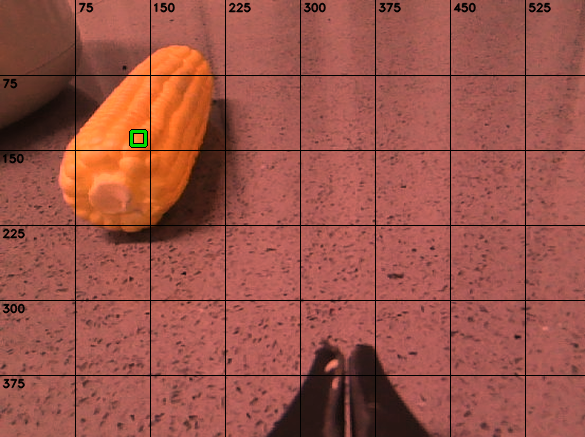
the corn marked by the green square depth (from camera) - 21.0 cm
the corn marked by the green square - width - 5.0 cm
